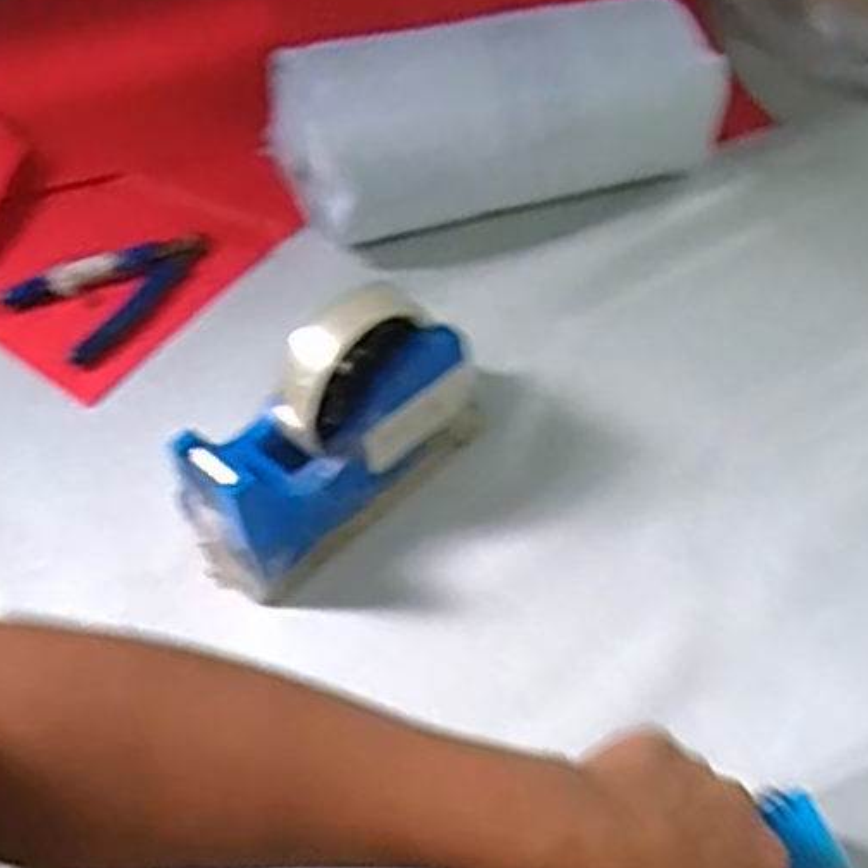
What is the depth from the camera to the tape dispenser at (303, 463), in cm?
53.6
